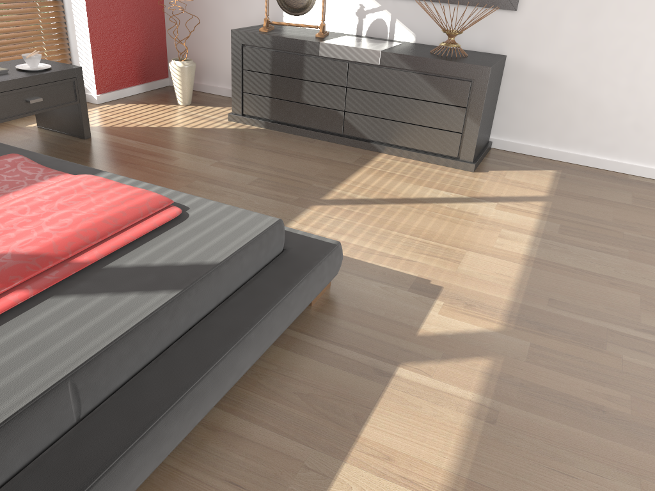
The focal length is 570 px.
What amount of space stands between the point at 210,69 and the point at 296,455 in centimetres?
379

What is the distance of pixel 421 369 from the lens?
176 centimetres

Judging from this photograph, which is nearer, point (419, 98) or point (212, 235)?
point (212, 235)

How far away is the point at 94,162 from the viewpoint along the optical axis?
3.12m

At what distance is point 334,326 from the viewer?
1.93 m

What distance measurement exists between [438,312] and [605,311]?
25.4 inches

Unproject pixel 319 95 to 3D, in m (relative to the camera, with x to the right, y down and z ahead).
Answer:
(-0.05, -0.96, 3.63)

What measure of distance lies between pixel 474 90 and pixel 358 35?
1.06 metres

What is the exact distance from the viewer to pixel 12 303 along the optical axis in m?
1.37

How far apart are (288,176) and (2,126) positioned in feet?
6.25

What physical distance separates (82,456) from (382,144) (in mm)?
2772

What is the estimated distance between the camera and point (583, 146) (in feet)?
11.8

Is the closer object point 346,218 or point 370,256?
point 370,256

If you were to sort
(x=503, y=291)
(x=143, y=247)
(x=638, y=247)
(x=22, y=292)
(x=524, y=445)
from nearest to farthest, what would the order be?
(x=22, y=292) < (x=524, y=445) < (x=143, y=247) < (x=503, y=291) < (x=638, y=247)

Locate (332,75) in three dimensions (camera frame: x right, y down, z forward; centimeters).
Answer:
(3, -106, 353)

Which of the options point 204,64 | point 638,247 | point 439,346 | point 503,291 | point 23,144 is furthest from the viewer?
point 204,64

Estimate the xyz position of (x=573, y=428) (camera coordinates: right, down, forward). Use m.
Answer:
(0.68, 0.51, 1.58)

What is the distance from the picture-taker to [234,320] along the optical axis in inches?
63.1

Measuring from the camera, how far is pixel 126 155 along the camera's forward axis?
10.7 feet

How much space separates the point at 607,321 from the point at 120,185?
1.81 meters

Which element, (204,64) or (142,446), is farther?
(204,64)

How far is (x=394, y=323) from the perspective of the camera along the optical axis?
197cm

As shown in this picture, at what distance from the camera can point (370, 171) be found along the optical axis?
10.7 feet
